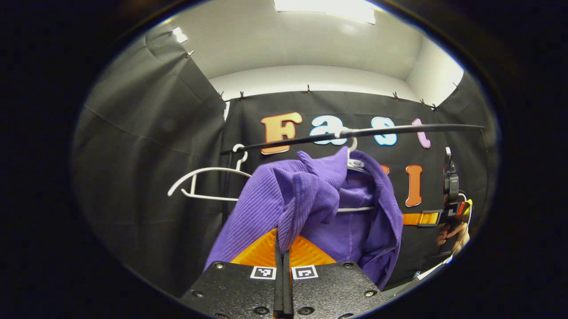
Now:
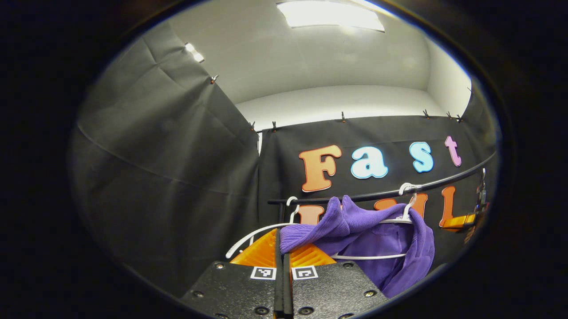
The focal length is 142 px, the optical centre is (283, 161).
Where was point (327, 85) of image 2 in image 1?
[303, 63]
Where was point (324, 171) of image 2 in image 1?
[283, 135]
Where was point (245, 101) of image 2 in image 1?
[218, 76]
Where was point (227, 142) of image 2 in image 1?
[193, 108]
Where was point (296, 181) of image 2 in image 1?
[256, 144]
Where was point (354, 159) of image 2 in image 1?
[313, 126]
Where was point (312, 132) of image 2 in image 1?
[275, 101]
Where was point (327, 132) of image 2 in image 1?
[290, 101]
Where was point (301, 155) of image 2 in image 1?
[263, 120]
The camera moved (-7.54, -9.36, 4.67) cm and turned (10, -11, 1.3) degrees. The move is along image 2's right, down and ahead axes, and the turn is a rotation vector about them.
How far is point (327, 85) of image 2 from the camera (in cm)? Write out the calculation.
Match in image 1: (303, 63)
Lens distortion: too large to triangulate
Depth: about 215.8 cm
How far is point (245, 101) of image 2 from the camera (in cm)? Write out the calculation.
Match in image 1: (218, 76)
Lens distortion: too large to triangulate
Depth: about 254.6 cm
